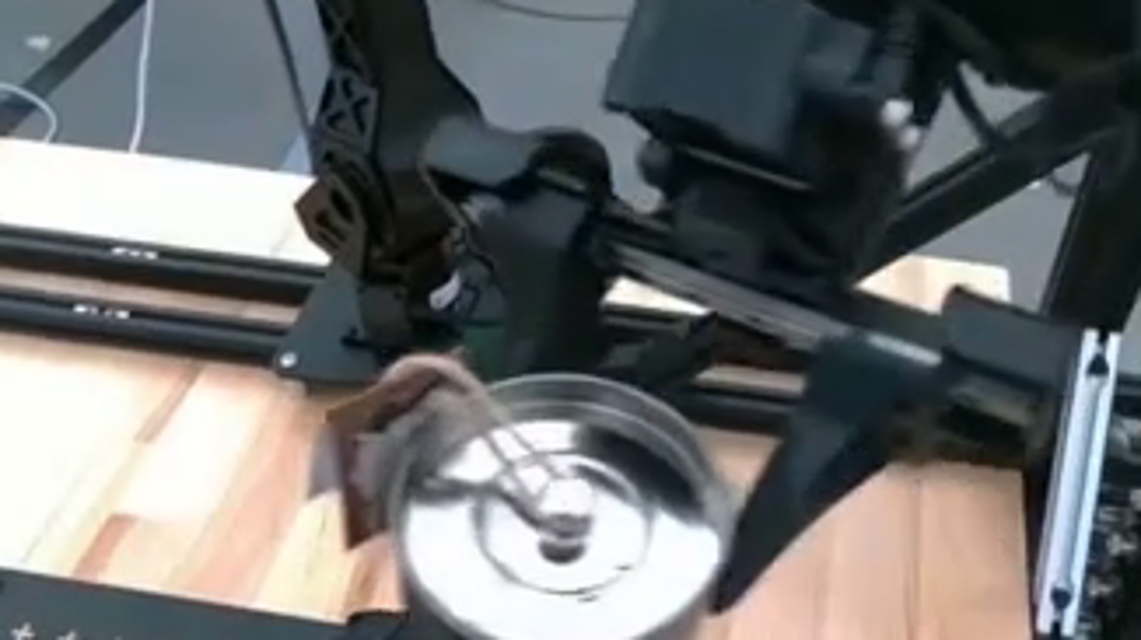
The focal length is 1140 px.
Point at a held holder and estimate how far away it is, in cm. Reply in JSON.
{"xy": [561, 592], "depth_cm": 24.4}
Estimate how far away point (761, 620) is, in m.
0.561
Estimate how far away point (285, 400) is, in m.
0.641
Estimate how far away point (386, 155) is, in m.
0.544
